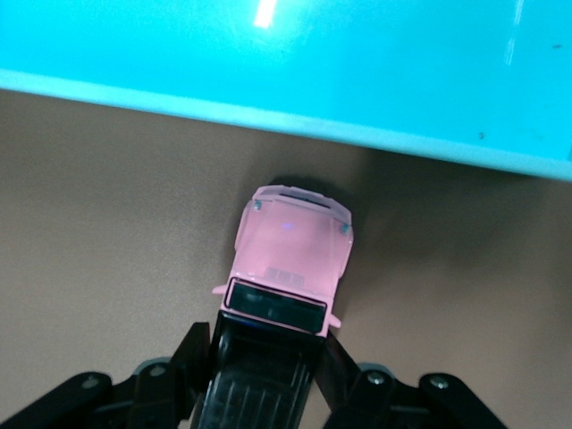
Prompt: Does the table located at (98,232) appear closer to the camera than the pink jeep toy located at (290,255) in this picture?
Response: no

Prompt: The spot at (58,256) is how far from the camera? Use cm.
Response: 19 cm

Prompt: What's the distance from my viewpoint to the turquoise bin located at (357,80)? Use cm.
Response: 17 cm

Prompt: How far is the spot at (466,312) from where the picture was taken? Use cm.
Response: 19 cm

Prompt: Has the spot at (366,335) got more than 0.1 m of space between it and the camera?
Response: yes

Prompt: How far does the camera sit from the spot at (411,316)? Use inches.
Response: 7 in

